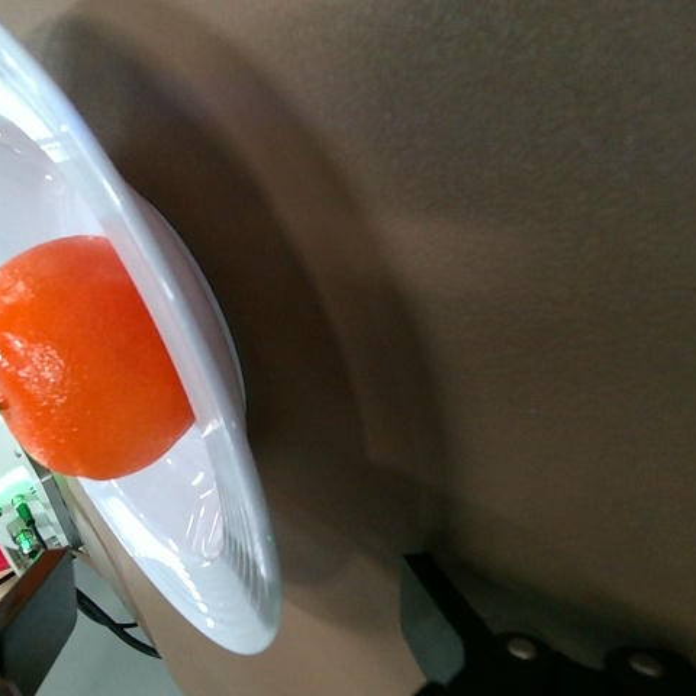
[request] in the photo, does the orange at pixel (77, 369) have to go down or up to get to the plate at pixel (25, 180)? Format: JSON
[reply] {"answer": "up"}
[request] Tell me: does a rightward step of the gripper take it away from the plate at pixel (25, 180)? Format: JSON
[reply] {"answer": true}
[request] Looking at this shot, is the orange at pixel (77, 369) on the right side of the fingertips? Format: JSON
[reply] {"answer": false}
